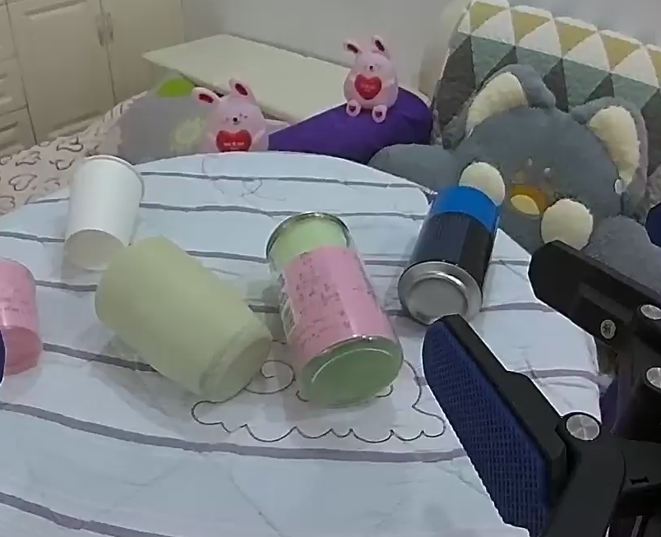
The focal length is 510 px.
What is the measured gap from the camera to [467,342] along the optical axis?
106 mm

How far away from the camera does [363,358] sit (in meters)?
0.298

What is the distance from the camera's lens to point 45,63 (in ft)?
5.440

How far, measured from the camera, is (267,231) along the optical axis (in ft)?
1.523

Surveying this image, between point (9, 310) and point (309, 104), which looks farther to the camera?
point (309, 104)

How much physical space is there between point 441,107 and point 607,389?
688mm

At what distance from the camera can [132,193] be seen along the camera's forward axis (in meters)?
0.424

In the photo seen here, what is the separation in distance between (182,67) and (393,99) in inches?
34.42

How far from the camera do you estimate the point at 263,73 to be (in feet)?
4.901

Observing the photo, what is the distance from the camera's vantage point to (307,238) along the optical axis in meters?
0.361

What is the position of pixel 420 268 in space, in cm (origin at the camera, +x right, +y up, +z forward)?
(6.5, -0.1, 36.2)

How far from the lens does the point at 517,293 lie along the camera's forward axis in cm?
41.1

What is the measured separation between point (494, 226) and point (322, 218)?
14.7cm

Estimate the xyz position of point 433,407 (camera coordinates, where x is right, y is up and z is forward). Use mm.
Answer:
(71, -93, 328)

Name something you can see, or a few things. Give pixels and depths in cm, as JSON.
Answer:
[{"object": "striped cloth", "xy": [189, 497], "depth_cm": 26.5}, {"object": "grey plush toy", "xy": [543, 159], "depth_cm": 83.7}, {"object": "white paper cup", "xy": [103, 210], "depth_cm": 38.7}, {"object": "pink-and-green cup", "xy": [333, 312], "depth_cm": 30.5}, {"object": "pale yellow cup", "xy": [181, 321], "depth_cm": 29.8}, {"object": "small pink cup", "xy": [0, 303], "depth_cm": 29.3}]

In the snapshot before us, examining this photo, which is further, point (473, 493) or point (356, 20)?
point (356, 20)

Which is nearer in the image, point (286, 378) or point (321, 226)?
point (286, 378)

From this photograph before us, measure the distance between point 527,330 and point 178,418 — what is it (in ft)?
0.866
